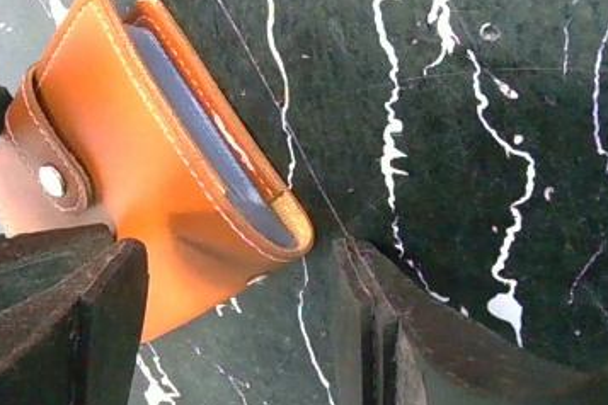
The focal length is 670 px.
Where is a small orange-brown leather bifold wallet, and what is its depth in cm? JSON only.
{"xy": [126, 140], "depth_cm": 15.8}
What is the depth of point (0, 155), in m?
0.205
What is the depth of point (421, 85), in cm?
12.6
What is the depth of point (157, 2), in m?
0.159
